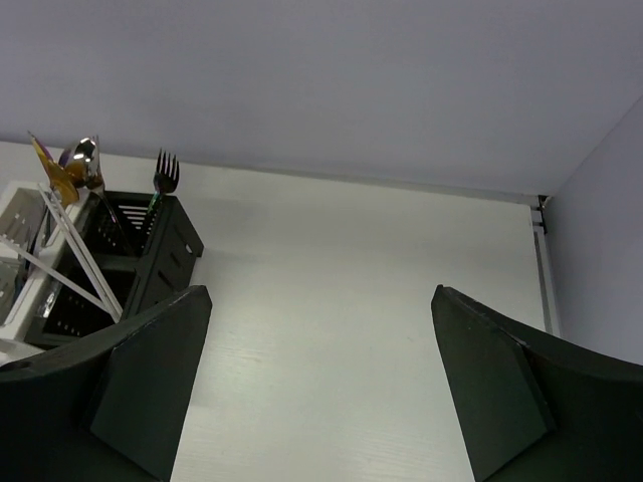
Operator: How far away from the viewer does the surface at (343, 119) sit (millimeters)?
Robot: 552 mm
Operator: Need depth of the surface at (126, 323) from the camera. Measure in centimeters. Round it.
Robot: 10 cm
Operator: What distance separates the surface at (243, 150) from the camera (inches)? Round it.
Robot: 25 in
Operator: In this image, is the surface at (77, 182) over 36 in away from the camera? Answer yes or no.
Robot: No
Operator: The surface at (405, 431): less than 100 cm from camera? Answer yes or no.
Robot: Yes
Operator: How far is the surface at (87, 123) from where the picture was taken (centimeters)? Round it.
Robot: 63 cm
